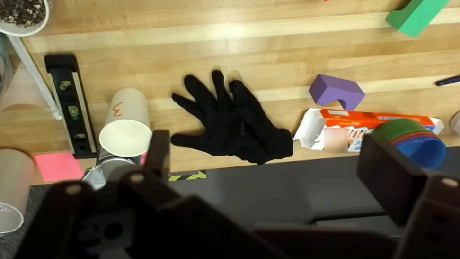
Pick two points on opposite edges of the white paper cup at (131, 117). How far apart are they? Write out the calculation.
Actual size ≈ 10.7 cm
Edge pixels: (118, 155), (140, 92)
Size in the image = √((140 − 118)² + (155 − 92)²) = 67 px
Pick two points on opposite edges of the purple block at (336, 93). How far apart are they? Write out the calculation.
Actual size ≈ 8.8 cm
Edge pixels: (310, 87), (362, 99)
Size in the image = √((362 − 310)² + (99 − 87)²) = 53 px
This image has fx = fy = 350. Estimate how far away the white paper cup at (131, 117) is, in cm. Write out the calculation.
Depth = focal length × actual size / size in the image = 350 × 10.7 / 67 = 55.9 cm
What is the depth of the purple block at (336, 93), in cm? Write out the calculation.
Depth = focal length × actual size / size in the image = 350 × 8.8 / 53 = 58.1 cm
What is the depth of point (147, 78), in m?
0.561
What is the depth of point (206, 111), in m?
0.584
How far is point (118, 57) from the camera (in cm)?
53.2
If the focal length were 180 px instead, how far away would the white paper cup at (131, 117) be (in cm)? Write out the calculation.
Depth = focal length × actual size / size in the image = 180 × 10.7 / 67 = 28.7 cm
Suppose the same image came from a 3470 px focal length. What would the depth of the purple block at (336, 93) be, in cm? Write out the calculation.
Depth = focal length × actual size / size in the image = 3470 × 8.8 / 53 = 576.2 cm
